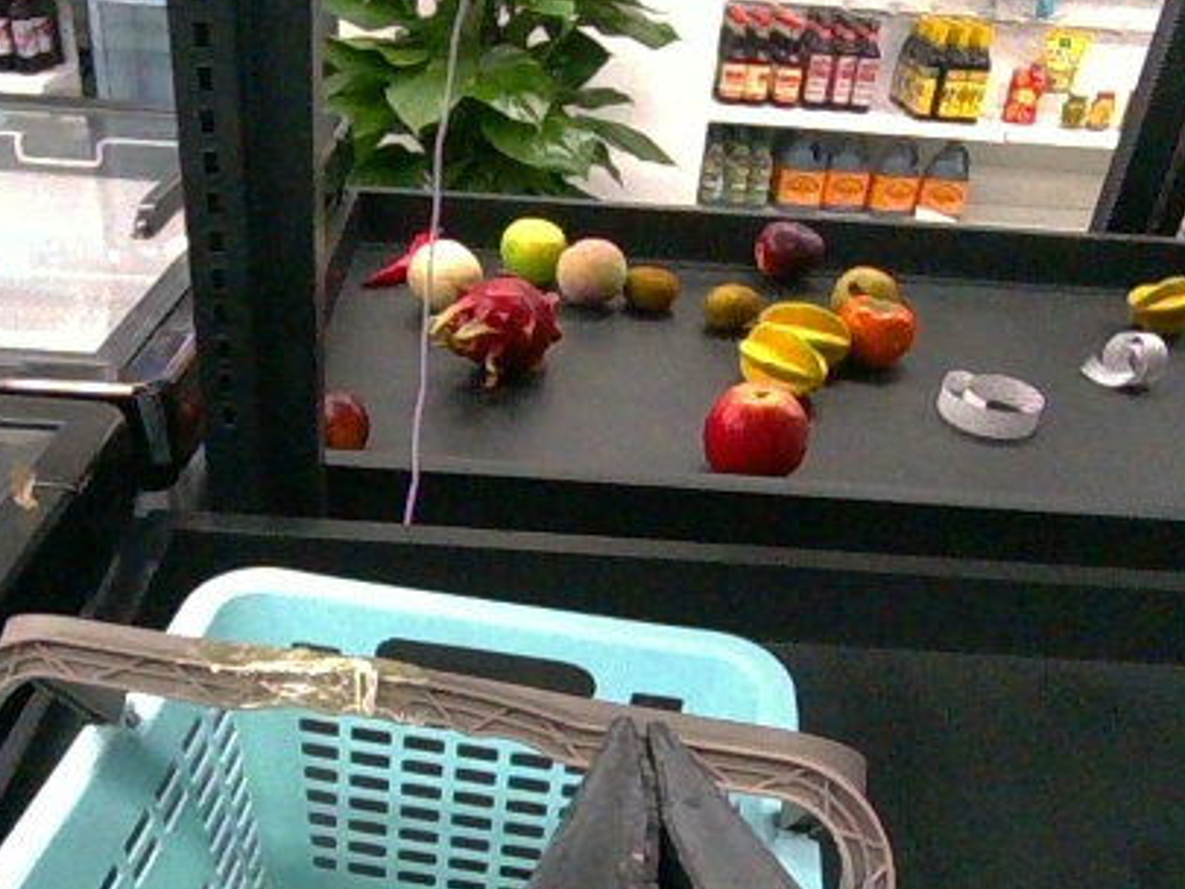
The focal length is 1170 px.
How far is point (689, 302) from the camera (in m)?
1.45
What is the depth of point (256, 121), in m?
0.73
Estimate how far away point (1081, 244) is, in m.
1.55
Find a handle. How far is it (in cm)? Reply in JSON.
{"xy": [92, 665], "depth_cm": 34.5}
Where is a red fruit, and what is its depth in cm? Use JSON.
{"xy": [756, 434], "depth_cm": 106.0}
